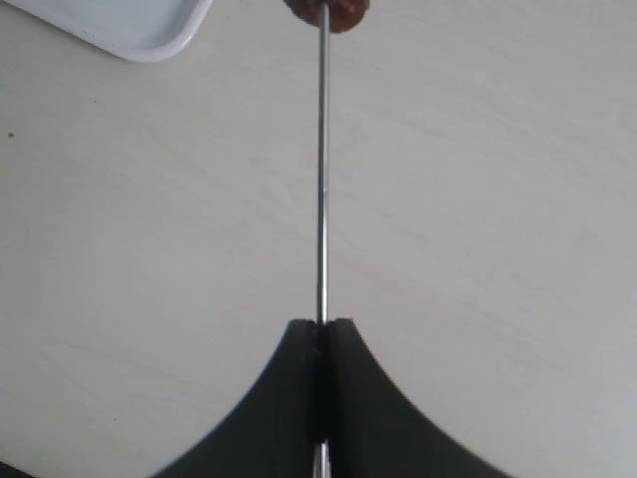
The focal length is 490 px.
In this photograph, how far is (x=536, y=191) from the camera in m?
0.277

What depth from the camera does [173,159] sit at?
0.927ft

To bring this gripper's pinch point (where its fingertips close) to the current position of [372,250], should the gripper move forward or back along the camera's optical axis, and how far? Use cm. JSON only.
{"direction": "forward", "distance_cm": 15.6}

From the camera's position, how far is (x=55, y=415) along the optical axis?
27.4 cm

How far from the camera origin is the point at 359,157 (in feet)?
0.918

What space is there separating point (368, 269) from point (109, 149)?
0.163m

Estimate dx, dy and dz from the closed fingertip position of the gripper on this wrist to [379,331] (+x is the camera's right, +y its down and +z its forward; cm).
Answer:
(3.3, 2.9, 15.3)

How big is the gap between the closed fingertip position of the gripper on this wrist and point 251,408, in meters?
0.044

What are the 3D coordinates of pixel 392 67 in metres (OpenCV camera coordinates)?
(0.044, -0.087, 0.283)

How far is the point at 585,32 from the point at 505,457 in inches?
9.53

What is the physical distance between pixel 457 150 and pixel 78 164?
0.711ft

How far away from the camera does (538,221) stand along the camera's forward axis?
0.276 metres

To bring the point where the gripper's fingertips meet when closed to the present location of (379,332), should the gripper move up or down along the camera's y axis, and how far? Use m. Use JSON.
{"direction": "down", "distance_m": 0.029}

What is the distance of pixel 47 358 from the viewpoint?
0.277 metres

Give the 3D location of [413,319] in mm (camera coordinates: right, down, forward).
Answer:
(54, 56, 274)

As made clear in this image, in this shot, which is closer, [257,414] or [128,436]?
[257,414]

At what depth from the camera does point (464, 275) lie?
27.5cm

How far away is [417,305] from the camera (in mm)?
274

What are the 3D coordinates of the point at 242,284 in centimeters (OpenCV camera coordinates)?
(-4.2, 3.7, 27.7)

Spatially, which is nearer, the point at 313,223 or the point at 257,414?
the point at 257,414

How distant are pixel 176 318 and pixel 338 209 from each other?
110 mm

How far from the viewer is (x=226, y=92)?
0.284 metres

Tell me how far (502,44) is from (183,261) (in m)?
0.220
